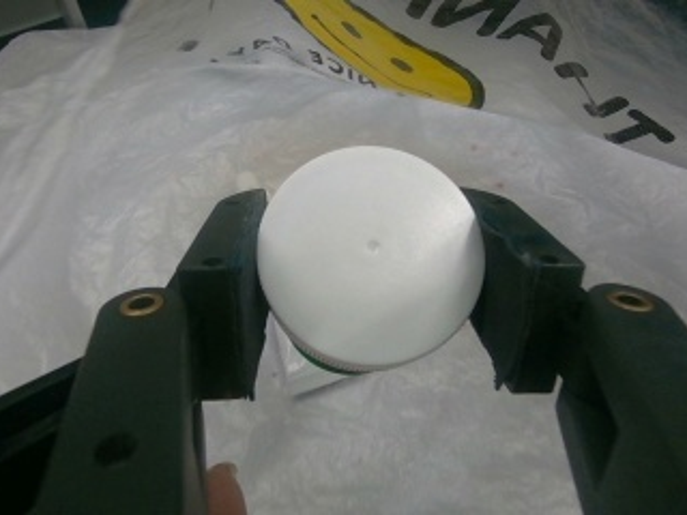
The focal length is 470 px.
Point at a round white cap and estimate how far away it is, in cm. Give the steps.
Pixel: (372, 262)
Edge pixels: (320, 156), (419, 354)
Size in pixels = sqrt((419 - 320)^2 + (354 - 156)^2) = 221 px
Actual size ≈ 3.7 cm
Distance = focal length * actual size / size in pixels = 470 * 3.7 / 221 = 7.9 cm
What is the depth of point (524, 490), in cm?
17.4
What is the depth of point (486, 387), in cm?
20.0
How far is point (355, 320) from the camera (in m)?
0.071
